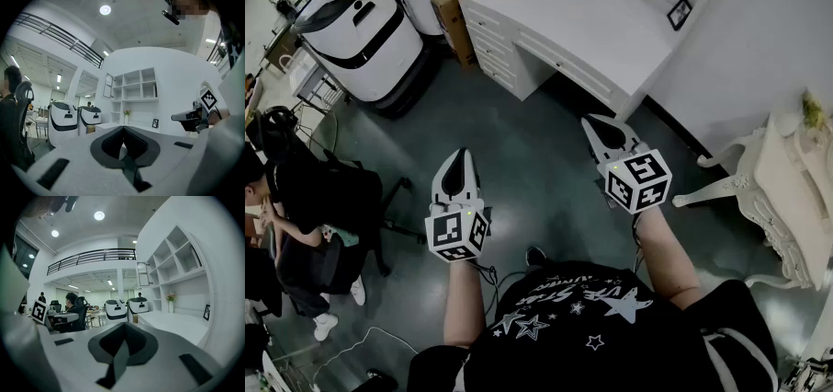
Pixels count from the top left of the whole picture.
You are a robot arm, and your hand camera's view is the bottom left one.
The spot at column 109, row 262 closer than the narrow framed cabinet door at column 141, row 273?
No.
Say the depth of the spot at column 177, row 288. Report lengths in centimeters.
75.3 centimeters.
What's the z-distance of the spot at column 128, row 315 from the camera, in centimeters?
167.4 centimeters.
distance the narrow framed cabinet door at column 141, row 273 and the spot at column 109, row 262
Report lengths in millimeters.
1782 millimeters.
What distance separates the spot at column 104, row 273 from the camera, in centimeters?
306.4 centimeters.
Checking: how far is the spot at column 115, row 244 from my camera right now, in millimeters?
2753 millimeters.
